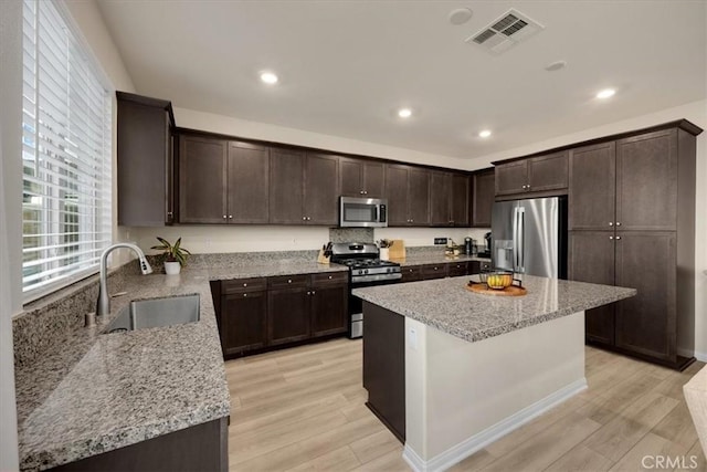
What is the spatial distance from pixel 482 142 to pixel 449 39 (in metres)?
2.71

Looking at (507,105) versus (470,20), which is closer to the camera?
(470,20)

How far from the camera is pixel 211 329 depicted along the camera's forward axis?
1.34m

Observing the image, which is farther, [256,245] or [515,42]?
[256,245]

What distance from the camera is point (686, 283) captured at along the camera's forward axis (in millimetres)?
2965

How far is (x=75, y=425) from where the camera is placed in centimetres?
68

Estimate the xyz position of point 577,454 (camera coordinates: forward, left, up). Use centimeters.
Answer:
(177, -130, -127)

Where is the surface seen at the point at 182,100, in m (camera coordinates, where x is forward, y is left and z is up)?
(3.10, 1.74, 1.39)

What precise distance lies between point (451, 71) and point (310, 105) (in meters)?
1.42

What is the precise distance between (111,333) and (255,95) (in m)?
2.41

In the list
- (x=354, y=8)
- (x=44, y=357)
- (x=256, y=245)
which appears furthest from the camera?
(x=256, y=245)

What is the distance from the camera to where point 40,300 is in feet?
3.88

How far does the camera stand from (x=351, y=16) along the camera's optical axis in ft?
6.15

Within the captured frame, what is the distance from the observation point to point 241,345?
3.07m

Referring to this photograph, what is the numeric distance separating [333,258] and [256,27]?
8.78 feet

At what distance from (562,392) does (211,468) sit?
8.31 feet

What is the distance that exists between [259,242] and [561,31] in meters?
3.42

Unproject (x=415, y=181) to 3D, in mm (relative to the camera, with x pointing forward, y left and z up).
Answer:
(4641, -955, 828)

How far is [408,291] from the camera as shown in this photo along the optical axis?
2.04 meters

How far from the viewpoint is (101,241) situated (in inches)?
77.7

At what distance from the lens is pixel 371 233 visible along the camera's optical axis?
179 inches

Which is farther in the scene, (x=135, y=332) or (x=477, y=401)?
(x=477, y=401)

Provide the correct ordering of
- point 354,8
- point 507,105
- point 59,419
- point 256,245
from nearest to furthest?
point 59,419 < point 354,8 < point 507,105 < point 256,245
